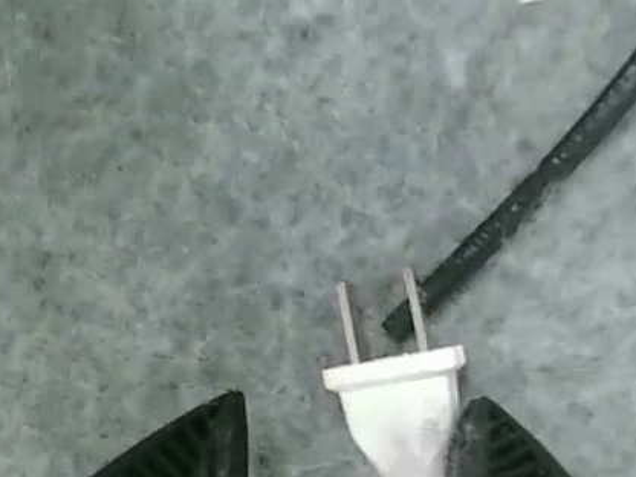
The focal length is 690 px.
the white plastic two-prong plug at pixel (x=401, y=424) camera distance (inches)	4.8
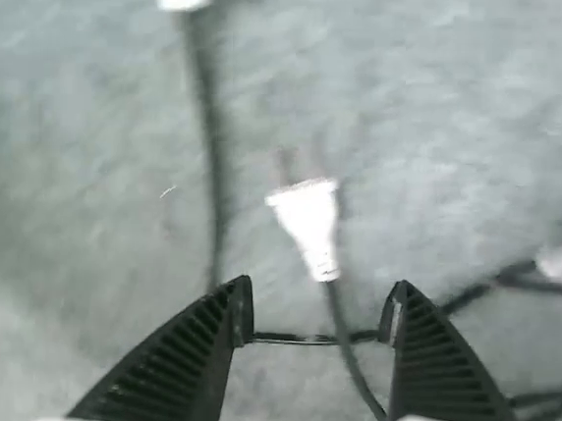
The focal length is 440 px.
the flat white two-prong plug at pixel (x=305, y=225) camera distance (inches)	7.0
